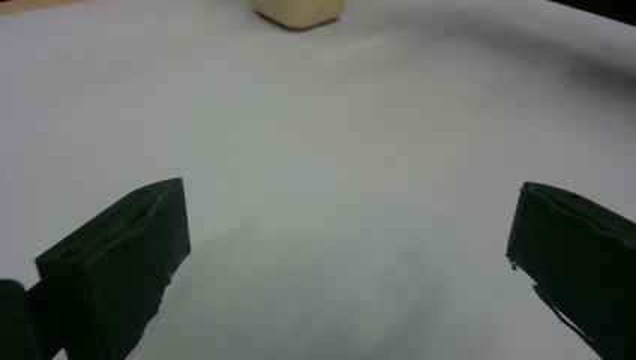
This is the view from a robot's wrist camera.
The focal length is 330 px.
Prompt: Is the separation between point [128, 134] and the camera under 4 inches? Write 1 for yes and 0 for no.
Response: 0

Prompt: What distance is point [369, 20] from the camera at? Answer in a sentence.
Response: The camera is 14.4 inches from point [369, 20].

Prompt: Tell me the distance from the viewpoint to point [116, 144]. Answer in a sentence.
Response: It's roughly 7.8 inches from the lens.

Prompt: From this vantage point, how far off is point [158, 321]? Answer in a sentence.
Response: It's 5.2 inches away.

Prompt: I want to know how far point [612, 258] is from the camera. Tell me briefly.
Response: Roughly 2.5 inches.

Prompt: Give me the depth of point [453, 168]. Tell me briefly.
Response: 8.3 inches.

Prompt: Distance of point [375, 149] from the lens? Tell me briefly.
Response: 8.5 inches, roughly.

